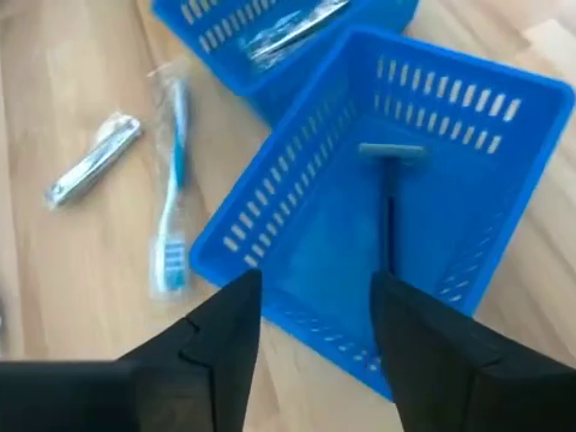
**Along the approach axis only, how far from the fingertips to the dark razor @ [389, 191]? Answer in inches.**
~4.5 in

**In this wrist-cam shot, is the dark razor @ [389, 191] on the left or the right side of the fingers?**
right

